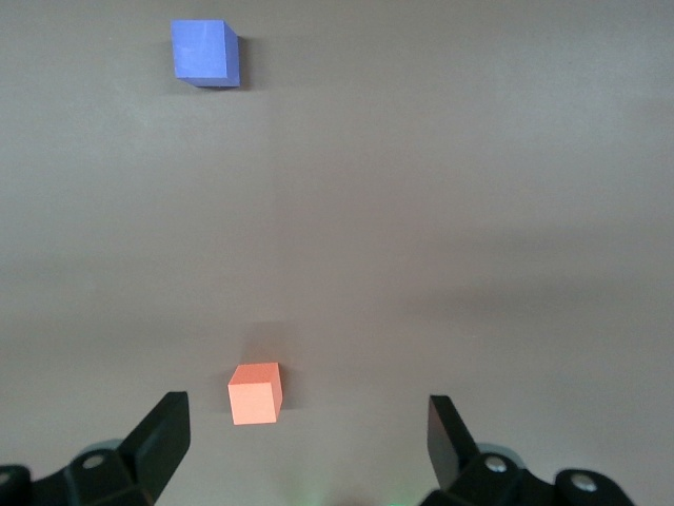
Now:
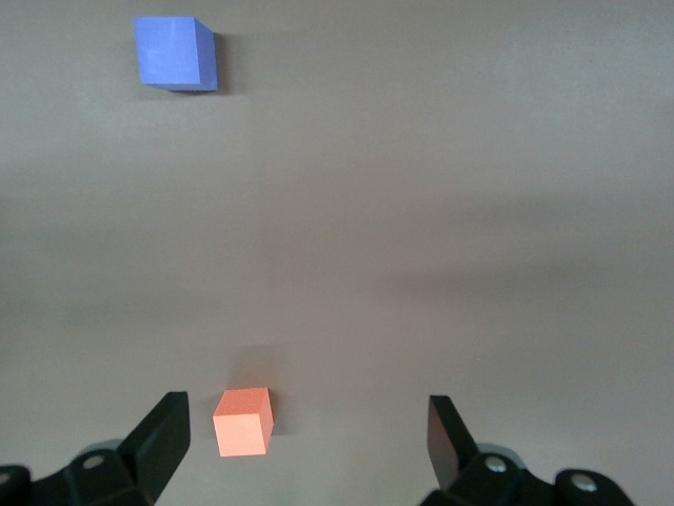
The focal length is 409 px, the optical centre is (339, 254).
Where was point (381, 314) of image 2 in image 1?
[384, 293]
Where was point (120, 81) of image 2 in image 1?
[154, 78]
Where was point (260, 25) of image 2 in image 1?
[279, 30]
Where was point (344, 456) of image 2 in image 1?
[349, 431]
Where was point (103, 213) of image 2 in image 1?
[133, 196]
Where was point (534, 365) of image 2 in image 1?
[526, 343]
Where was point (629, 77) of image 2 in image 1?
[606, 77]
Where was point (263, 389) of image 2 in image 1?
[274, 364]
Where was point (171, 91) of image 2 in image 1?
[199, 87]
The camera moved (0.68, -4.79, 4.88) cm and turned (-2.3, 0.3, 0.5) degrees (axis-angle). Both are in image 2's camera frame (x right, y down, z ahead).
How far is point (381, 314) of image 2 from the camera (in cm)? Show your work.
Match in image 1: (384, 293)
Lens distortion: small
Without the rotation = (384, 293) rotated by (2.3, -0.3, -0.5) degrees = (382, 276)
Disparity in y = 276 - 314 = -38 px
Pixels from centre = 276 - 254 = 22 px
Depth = (focal length · move down - pixels from centre · move ahead) / disparity = (409 · (-4.79) - 22 · 4.88) / (-38) = (-1959.11 - 107.36) / (-38) = -2066.47 / (-38) = 54.4 cm
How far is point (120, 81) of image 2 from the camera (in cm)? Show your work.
Match in image 1: (154, 78)
Lens distortion: small
Without the rotation = (154, 78) rotated by (2.3, -0.3, -0.5) degrees = (146, 59)
Disparity in x = 146 - 120 = 26 px
Pixels from centre = 146 - 339 = -193 px
Depth = (focal length · move right - pixels from centre · move ahead) / disparity = (409 · 0.68 - (-193) · 4.88) / 26 = (278.12 - (-941.84)) / 26 = 1219.96 / 26 = 46.9 cm
